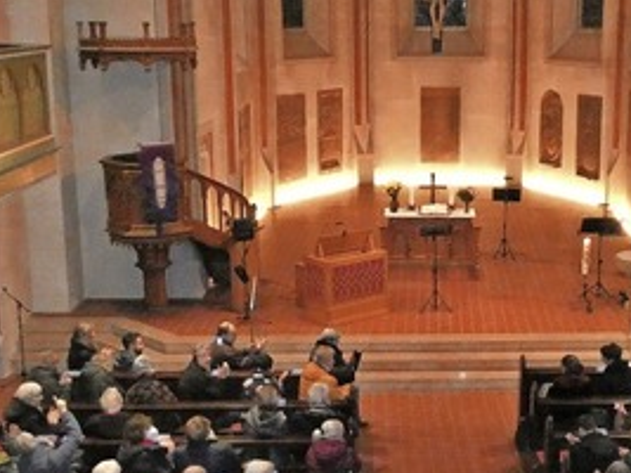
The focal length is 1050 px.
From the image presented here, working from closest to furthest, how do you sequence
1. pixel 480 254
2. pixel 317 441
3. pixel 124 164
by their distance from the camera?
pixel 317 441 < pixel 124 164 < pixel 480 254

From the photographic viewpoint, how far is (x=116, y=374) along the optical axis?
36.4ft

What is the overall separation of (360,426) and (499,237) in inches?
308

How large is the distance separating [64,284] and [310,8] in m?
9.64

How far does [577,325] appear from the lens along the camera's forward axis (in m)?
14.1

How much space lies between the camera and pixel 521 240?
18696 millimetres

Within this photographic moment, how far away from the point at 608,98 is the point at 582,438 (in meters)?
12.8

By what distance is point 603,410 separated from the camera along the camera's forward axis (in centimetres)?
982

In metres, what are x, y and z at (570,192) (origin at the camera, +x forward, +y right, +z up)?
(21.74, 5.40, 0.92)

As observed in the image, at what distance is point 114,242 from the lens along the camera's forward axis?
14921 mm

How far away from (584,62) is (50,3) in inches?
437

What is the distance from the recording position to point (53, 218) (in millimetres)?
15112

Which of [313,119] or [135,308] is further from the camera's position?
[313,119]

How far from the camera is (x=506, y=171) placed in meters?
23.4

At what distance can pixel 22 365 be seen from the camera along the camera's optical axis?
47.1 feet

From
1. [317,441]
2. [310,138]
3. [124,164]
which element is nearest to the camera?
[317,441]

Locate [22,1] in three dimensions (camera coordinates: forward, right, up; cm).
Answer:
(1445, -389, 315)

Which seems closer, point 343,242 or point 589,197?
point 343,242

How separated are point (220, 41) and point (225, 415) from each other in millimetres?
9231

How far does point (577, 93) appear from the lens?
69.7 ft

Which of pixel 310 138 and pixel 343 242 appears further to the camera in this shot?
pixel 310 138

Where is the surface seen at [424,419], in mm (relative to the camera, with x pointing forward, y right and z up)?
(12215, 1274, -2138)

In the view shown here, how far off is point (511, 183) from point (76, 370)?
13774mm
